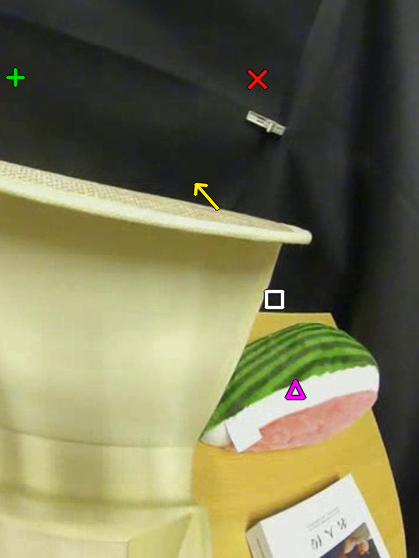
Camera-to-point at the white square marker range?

105.6 cm

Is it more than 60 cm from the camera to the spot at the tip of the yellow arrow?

yes

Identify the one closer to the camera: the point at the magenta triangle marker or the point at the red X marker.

the point at the magenta triangle marker

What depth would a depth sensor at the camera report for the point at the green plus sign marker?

65.1 cm

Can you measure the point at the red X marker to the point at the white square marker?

56.7 cm

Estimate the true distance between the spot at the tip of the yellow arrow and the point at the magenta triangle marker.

66.2 cm

